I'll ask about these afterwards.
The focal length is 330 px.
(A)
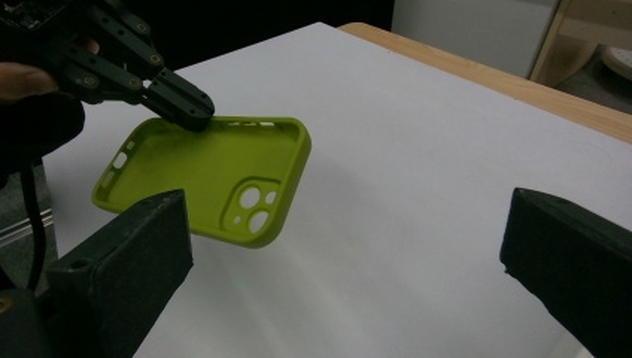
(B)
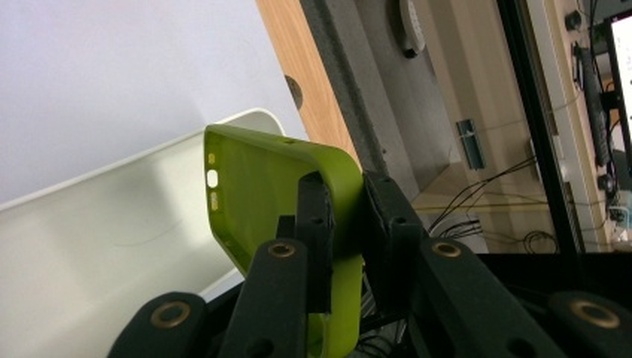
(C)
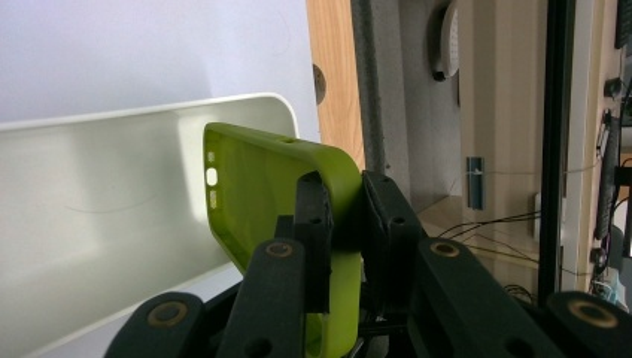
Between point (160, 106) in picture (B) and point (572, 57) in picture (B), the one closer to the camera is point (160, 106) in picture (B).
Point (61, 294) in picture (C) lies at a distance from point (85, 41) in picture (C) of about 16.7 centimetres.
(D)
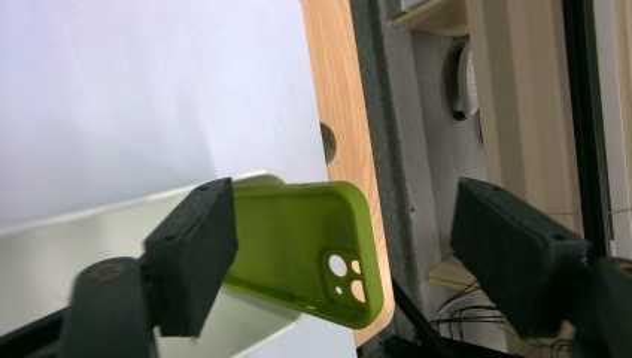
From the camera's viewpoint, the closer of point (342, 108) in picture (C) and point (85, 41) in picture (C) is point (85, 41) in picture (C).
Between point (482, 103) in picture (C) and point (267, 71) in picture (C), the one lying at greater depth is point (482, 103) in picture (C).
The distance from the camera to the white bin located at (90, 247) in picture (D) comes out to 20.9 centimetres.
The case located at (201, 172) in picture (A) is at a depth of 20.2 centimetres.
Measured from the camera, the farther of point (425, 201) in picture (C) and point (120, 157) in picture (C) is point (425, 201) in picture (C).
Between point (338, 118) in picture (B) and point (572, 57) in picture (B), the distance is 104.4 centimetres.
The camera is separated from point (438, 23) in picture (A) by 152.5 centimetres.
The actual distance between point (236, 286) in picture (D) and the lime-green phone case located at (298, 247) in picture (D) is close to 7.3 centimetres.
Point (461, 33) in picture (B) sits 120.7 centimetres from the camera.
